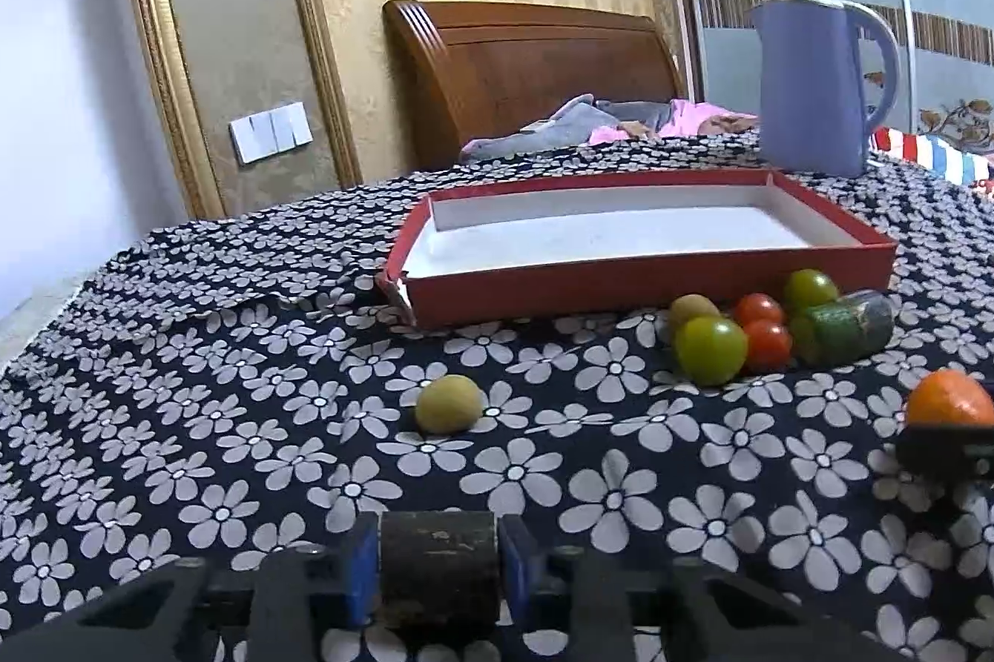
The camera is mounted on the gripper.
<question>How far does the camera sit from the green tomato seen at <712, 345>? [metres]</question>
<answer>0.226 metres</answer>
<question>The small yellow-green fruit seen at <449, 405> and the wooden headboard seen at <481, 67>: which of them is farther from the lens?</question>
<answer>the wooden headboard</answer>
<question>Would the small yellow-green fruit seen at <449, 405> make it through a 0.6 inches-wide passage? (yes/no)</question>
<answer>no</answer>
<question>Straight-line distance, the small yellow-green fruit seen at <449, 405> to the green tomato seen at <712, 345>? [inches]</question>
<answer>4.8 inches</answer>
